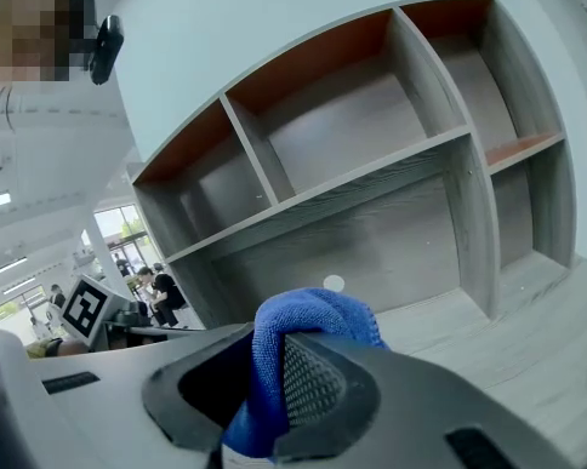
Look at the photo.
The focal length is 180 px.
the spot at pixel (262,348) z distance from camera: 8.8 cm.
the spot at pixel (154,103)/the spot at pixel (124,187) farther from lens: The spot at pixel (124,187).
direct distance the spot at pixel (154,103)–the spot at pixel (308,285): 69.9 cm.
